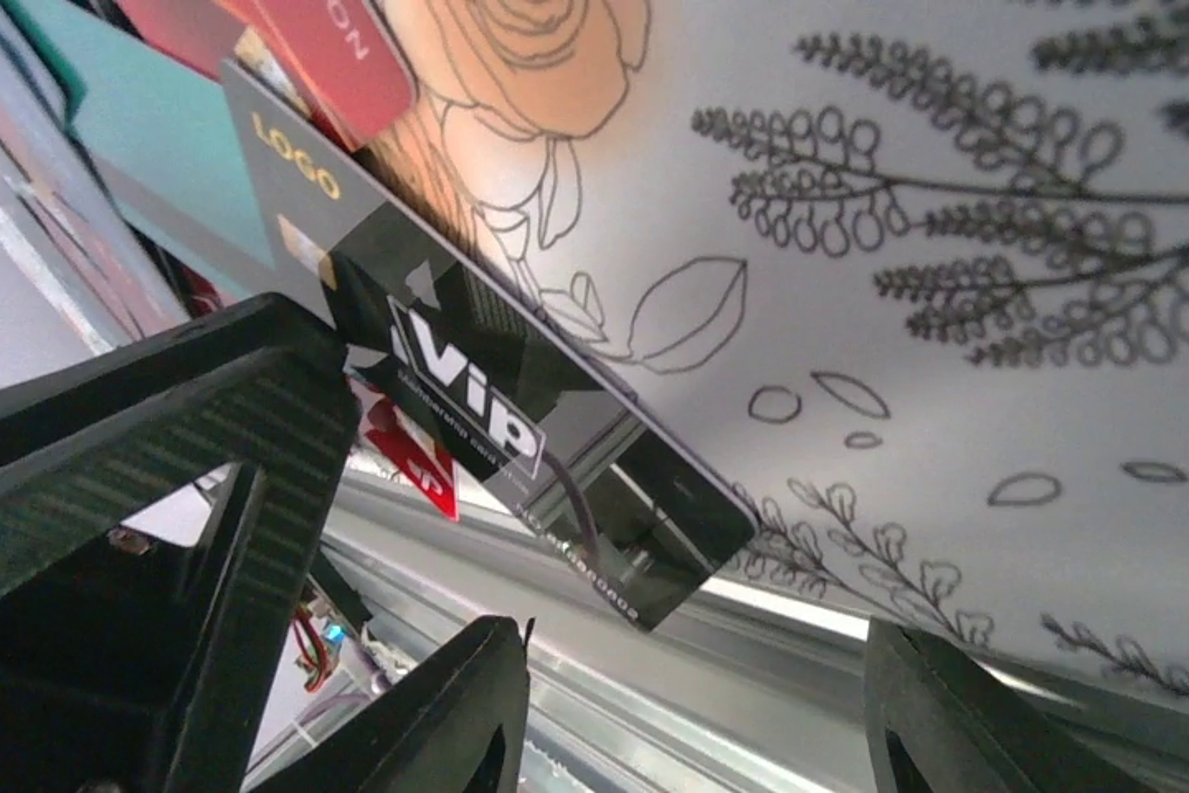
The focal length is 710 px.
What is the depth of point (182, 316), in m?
0.195
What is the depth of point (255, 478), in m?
0.096
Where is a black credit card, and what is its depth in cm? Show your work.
Pixel: (524, 408)
Edge pixels: (248, 164), (707, 578)
Span in the image = sqrt((707 - 248)^2 + (578 - 164)^2) = 618 px
Real span: about 8.7 cm
Depth = focal length * real span / span in the image = 710 * 8.7 / 618 = 10.0 cm
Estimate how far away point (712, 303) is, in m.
0.060
